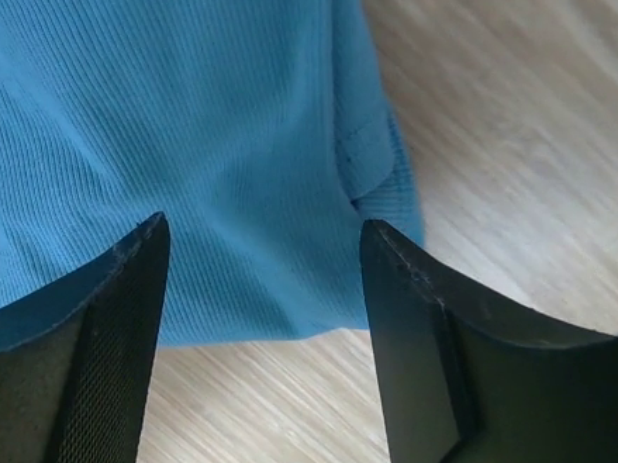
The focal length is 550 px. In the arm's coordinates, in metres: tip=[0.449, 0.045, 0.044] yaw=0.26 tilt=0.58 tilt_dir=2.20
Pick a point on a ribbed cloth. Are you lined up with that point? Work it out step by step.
Ribbed cloth: pixel (97, 26)
Where the gripper would land: (269, 231)
Error right in the image ≈ -0.037 m
Error up in the image ≈ 0.054 m
Image right, in the arm's axes = (cos(yaw), sin(yaw)) = (cos(0.26), sin(0.26)) = (0.966, 0.257)
Image up, in the arm's axes = (-sin(yaw), cos(yaw)) = (-0.257, 0.966)
Move = error right · image right + error up · image up = -0.037 · (0.966, 0.257) + 0.054 · (-0.257, 0.966) = (-0.050, 0.043) m
Target = tip + move = (0.449, 0.045) + (-0.050, 0.043) = (0.399, 0.088) m
Length of the move = √((-0.050)² + 0.043²) = 0.066 m
Lined up (within 0.02 m)? 0.066 ≥ 0.02, so no
